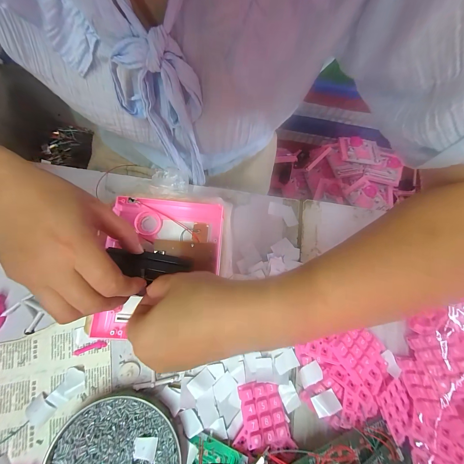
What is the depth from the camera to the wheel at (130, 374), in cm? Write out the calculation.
Edges: (129, 361), (129, 384)
Actual size across the line of sight ~ 2.8 cm
Size in pixels = 384 - 361 = 23 px
Focal length ~ 210 px
Distance from the camera = focal length * actual size / size in pixels = 210 * 2.8 / 23 = 25.6 cm
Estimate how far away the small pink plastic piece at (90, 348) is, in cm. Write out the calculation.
Edges: (72, 352), (107, 342)
Actual size across the line of sight ~ 4.4 cm
Size in pixels = sqrt((107 - 72)**2 + (352 - 342)**2) = 36 px
Distance from the camera = focal length * actual size / size in pixels = 210 * 4.4 / 36 = 25.7 cm
